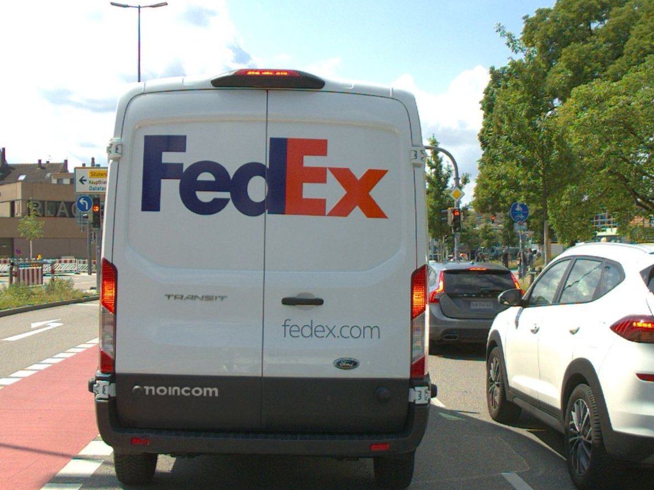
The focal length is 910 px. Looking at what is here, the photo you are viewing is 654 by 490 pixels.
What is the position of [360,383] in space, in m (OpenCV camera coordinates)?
(0.19, 0.74, 5.09)

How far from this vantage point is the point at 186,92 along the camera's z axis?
5287 mm

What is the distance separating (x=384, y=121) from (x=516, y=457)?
10.5 ft

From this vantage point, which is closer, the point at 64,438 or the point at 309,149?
the point at 309,149

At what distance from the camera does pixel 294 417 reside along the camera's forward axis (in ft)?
16.8

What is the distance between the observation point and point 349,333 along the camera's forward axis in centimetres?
512

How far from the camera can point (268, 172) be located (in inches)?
205

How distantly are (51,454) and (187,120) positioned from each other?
10.2 feet

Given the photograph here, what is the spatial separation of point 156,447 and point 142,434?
0.13m

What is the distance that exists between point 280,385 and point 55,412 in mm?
4348

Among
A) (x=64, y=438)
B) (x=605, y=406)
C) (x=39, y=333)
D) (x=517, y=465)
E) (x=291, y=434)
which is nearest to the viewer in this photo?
(x=291, y=434)

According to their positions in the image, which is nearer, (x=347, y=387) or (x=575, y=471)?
(x=347, y=387)

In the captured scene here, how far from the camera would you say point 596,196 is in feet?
114

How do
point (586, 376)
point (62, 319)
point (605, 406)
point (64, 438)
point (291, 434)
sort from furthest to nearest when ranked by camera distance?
1. point (62, 319)
2. point (64, 438)
3. point (586, 376)
4. point (605, 406)
5. point (291, 434)

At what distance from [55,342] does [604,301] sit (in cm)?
1121

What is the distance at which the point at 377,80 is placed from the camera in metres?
5.30

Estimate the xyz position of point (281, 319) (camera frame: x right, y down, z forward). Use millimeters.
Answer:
(-259, 397, 5100)

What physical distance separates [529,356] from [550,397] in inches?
26.7

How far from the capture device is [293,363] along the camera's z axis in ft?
16.8

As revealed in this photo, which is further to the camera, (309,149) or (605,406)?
(605,406)

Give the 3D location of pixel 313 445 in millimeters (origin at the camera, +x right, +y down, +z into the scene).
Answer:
(-74, 1062, 5019)

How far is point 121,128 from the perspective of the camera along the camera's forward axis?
17.1 feet

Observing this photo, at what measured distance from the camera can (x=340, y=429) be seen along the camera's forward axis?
5.06 meters
